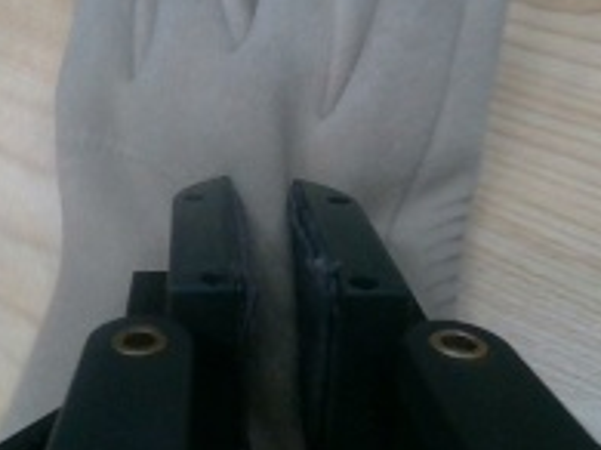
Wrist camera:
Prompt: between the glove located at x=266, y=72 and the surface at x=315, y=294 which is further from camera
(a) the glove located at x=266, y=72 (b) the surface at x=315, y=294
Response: (a) the glove located at x=266, y=72

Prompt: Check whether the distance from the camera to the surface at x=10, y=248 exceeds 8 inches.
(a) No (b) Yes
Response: (a) No

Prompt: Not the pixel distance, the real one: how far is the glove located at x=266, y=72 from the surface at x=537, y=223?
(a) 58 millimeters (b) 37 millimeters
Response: (a) 58 millimeters

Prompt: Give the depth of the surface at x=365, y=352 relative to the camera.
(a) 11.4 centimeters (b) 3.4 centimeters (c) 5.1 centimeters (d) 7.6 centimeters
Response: (d) 7.6 centimeters

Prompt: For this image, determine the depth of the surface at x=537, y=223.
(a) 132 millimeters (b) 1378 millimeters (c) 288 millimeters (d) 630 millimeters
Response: (a) 132 millimeters

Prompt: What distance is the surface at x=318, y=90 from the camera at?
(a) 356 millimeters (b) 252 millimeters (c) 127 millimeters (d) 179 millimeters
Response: (c) 127 millimeters

